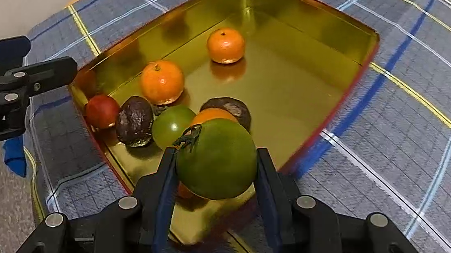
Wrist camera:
Tell me how far into the scene the dark brown fruit at pixel x=134, y=122 sits, measured from the camera. (in centimetres) Number only.
Answer: 18.5
Tell me how far into the scene the round orange at pixel x=161, y=79 sits, measured from the camera. (in centimetres) Number only.
Answer: 20.6
Tell me how far into the scene the green fruit at pixel x=216, y=158 sits, measured from the camera. (in centimetres) Number only.
Answer: 9.7
Does the green fruit at pixel x=216, y=158 stretch wider than 5 cm?
Answer: no
narrower than 2 cm, the round orange at pixel x=161, y=79?
Answer: no
